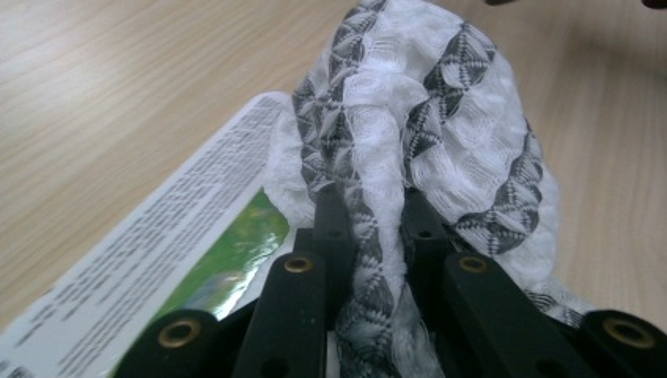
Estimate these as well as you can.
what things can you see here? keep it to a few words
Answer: a crinkled cloth, a printed sheet or booklet, a wooden table, black gripper
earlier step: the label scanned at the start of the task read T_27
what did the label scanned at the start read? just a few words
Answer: it read T_27
depth from camera for the printed booklet located at 180,237
Answer: approximately 11.7 centimetres
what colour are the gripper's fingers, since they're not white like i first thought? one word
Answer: black
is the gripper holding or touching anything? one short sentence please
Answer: yes, it's got a bunched-up piece of fabric between its fingers.
Tell me how far into the scene the spot at 644,164 sits, measured from the camera.
Answer: approximately 17.1 centimetres
how far away is the patterned cloth located at 441,134 from the camera in this shot
Answer: approximately 8.2 centimetres
